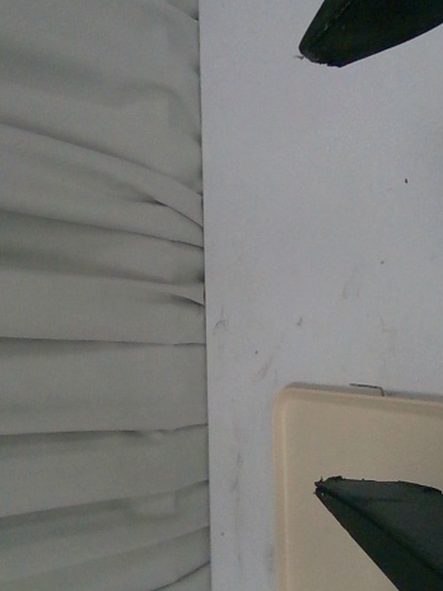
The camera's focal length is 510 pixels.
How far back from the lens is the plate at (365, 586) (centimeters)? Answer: 41.2 centimetres
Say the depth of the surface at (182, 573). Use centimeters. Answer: 59.1 centimetres
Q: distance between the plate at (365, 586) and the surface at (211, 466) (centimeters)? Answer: 25.4 centimetres
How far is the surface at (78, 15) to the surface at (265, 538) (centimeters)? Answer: 59.3 centimetres
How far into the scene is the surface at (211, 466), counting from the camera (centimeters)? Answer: 62.6 centimetres
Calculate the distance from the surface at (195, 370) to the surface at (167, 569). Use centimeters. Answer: 24.0 centimetres
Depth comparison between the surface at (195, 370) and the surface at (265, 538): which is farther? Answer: the surface at (195, 370)
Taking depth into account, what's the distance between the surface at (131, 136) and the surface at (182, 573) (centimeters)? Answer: 52.0 centimetres
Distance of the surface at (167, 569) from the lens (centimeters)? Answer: 57.7 centimetres
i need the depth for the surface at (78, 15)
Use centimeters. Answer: 55.1 centimetres
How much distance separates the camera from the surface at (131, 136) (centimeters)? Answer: 58.4 centimetres
